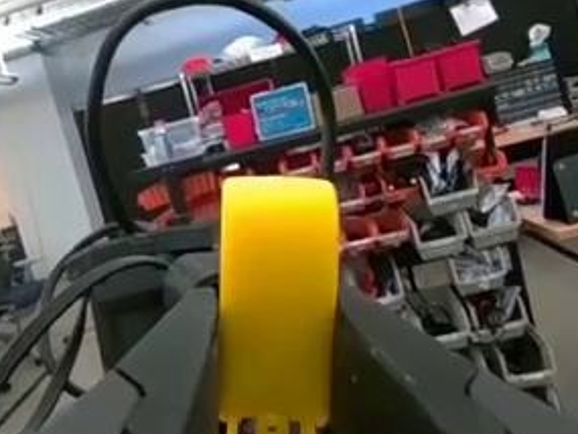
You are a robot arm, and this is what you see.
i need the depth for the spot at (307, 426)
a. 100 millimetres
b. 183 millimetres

a.

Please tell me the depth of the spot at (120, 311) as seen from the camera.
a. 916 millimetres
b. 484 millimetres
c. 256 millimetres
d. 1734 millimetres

c.

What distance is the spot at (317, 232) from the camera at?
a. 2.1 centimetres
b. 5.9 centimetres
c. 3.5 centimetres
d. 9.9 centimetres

d.

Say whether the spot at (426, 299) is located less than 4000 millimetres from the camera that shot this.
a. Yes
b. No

a.

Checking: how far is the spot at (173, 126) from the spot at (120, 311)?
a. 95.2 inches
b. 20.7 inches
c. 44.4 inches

a.

